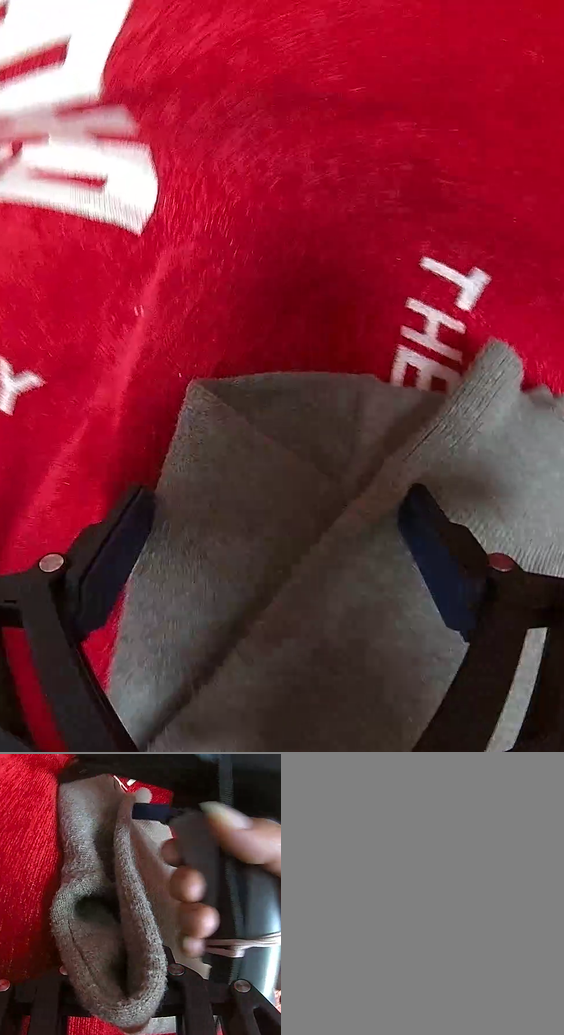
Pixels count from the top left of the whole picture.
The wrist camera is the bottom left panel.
Q1. I need to know which is nearer the camera, point (161, 757) or point (61, 871).
A1. point (161, 757)

Q2. Depth comparison between point (141, 770) and point (72, 995): which is farther?
A2. point (141, 770)

Q3. Which has the lower depth value, point (26, 798) or point (29, 756)?
A3. point (26, 798)

Q4. Estimate how far from the lens point (209, 756) is. Round it.
A4. 0.08 m

Q5. Measure how far point (141, 770) and point (61, 871) are from each other. Round it.
A5. 0.07 m

